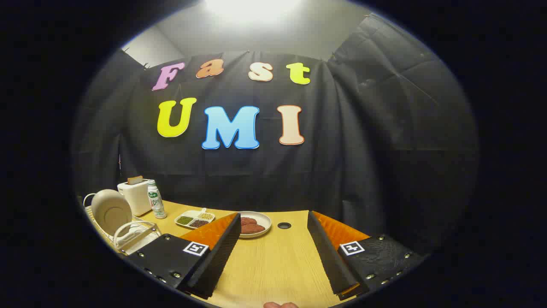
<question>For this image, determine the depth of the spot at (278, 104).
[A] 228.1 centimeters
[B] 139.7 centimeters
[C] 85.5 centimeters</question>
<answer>[C] 85.5 centimeters</answer>
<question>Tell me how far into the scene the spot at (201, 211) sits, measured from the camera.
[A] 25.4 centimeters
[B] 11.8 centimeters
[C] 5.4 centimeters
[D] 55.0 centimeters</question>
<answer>[D] 55.0 centimeters</answer>
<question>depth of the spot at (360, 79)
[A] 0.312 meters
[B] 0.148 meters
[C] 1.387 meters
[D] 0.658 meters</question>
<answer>[D] 0.658 meters</answer>
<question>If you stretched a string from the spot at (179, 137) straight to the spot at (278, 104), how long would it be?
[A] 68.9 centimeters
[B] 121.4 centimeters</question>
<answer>[A] 68.9 centimeters</answer>
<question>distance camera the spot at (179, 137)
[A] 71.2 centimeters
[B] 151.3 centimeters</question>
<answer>[A] 71.2 centimeters</answer>
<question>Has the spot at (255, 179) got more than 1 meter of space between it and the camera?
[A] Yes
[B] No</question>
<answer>[B] No</answer>
